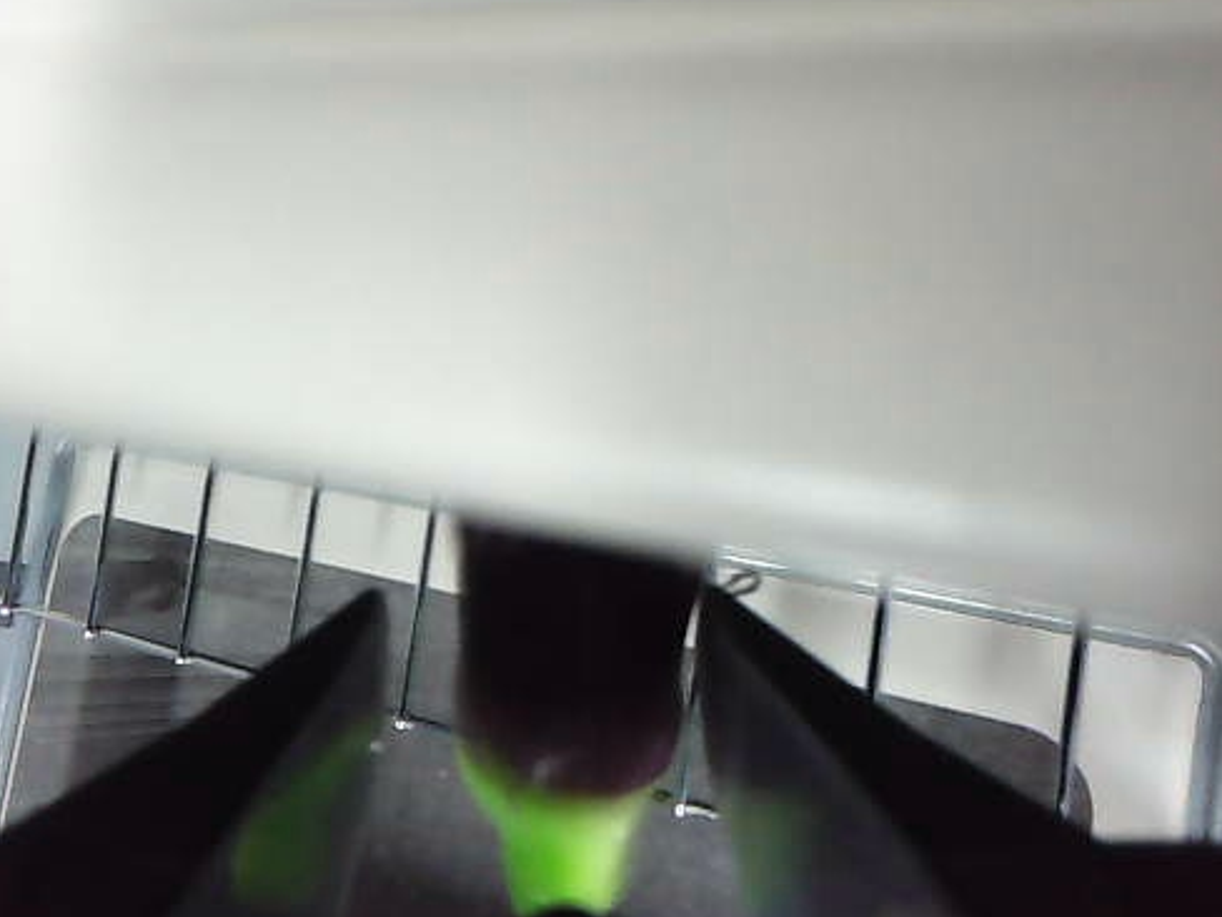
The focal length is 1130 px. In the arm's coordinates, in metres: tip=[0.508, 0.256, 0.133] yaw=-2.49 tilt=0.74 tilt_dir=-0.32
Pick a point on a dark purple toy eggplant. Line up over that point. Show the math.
Dark purple toy eggplant: at (569, 667)
Going straight down, the gripper lands at: (579, 619)
Gap right in the picture ~ -0.001 m
Gap up in the picture ~ -0.005 m
Picture right, in the arm's axes = (cos(yaw), sin(yaw)) = (cos(-2.49), sin(-2.49)) = (-0.795, -0.606)
Picture up, in the arm's axes = (-sin(yaw), cos(yaw)) = (0.606, -0.795)
Move = gap right * picture right + gap up * picture up = -0.001 * (-0.795, -0.606) + (-0.005) * (0.606, -0.795) = (-0.002, 0.005) m
New position = tip + move = (0.508, 0.256) + (-0.002, 0.005) = (0.506, 0.261) m
Distance to move = sqrt((-0.002)**2 + 0.005**2) = 0.005 m
Already lined up (within 0.02 m)? 0.005 < 0.02, so yes
